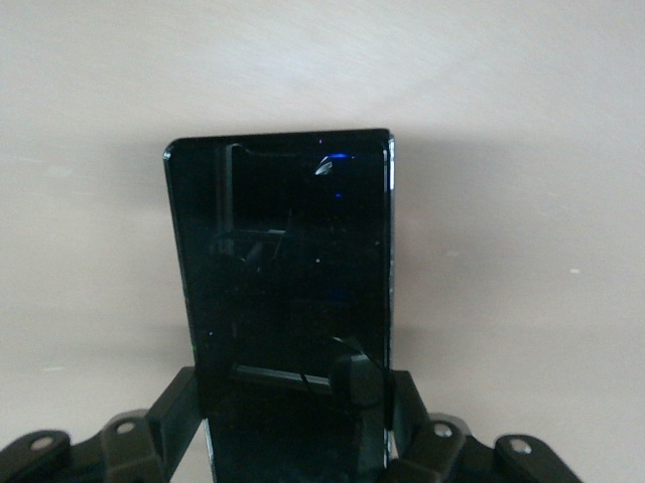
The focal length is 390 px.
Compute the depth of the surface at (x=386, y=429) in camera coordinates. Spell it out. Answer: Fourteen centimetres.
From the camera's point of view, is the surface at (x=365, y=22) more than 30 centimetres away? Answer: No.
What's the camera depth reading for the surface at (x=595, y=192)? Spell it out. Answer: Sixteen centimetres.
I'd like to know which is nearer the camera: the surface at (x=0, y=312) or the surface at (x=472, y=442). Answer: The surface at (x=472, y=442).
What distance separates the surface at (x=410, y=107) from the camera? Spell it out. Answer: Fifteen centimetres.
